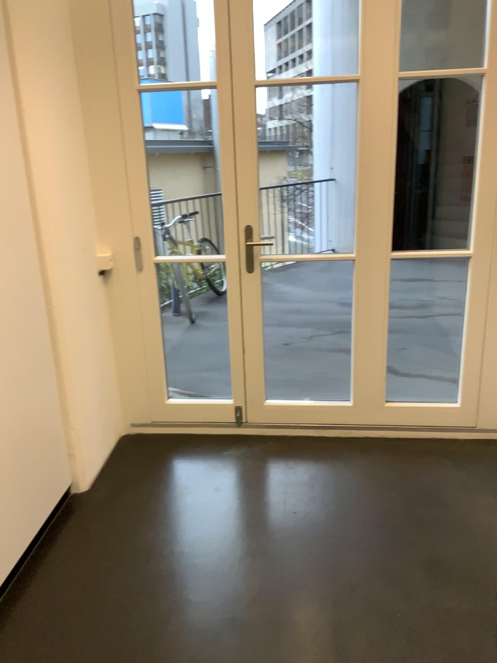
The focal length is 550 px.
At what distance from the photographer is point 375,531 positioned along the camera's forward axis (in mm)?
2156

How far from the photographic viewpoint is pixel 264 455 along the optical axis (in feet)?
9.02

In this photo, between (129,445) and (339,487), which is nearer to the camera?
(339,487)

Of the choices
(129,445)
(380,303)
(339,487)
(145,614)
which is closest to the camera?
(145,614)

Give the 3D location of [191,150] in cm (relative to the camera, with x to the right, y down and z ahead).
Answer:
(-44, -138, 440)

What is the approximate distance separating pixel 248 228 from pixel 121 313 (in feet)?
2.53

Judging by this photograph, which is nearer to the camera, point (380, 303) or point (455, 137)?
point (380, 303)

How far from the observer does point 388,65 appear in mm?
2383

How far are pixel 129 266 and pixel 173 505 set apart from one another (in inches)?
45.5

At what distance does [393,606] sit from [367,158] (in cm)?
180

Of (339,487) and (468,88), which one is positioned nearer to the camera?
(339,487)

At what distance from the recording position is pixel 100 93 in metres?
2.50

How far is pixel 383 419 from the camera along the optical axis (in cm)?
284

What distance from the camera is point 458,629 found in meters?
1.71

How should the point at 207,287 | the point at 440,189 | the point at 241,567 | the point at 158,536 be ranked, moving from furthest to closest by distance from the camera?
the point at 207,287 > the point at 440,189 > the point at 158,536 > the point at 241,567

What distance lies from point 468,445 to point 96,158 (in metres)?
2.29

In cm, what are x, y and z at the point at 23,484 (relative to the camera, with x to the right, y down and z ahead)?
(-81, 58, 200)

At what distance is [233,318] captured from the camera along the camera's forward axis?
2762 millimetres

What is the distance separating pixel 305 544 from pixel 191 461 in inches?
32.1

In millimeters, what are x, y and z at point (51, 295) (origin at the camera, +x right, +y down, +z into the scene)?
(-784, -116, 2217)

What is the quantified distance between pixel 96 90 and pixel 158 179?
179 centimetres

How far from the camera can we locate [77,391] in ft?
8.05

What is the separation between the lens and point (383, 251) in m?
2.63
